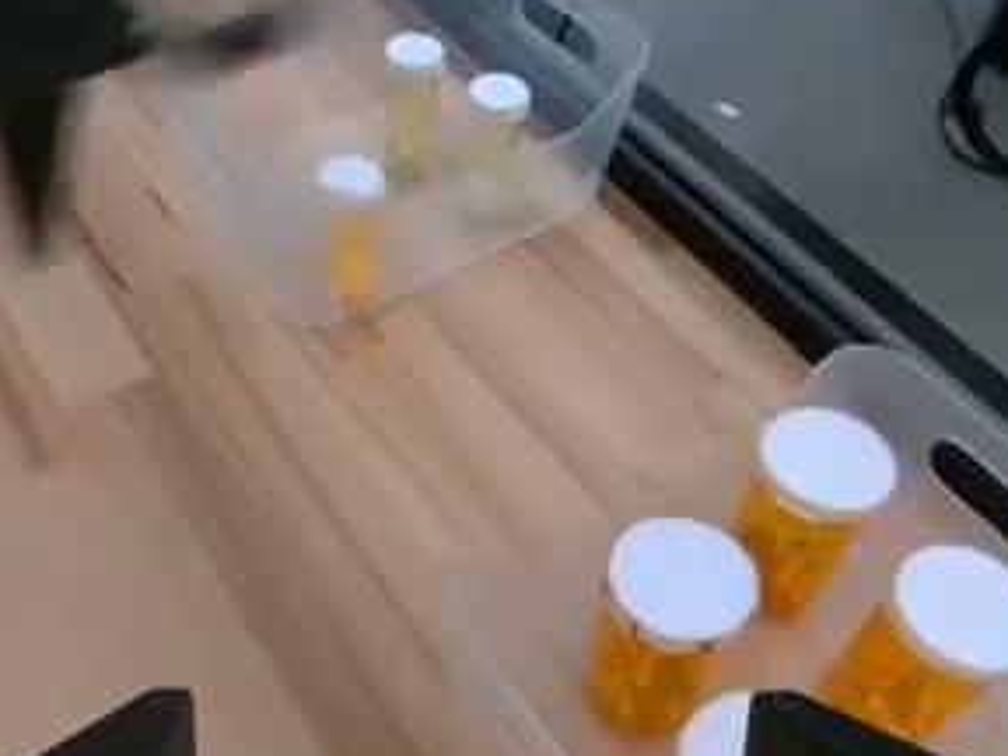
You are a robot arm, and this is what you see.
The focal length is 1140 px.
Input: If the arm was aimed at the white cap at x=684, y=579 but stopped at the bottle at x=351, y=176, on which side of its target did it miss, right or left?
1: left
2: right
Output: 1
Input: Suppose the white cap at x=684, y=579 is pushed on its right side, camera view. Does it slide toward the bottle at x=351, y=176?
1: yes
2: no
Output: 1
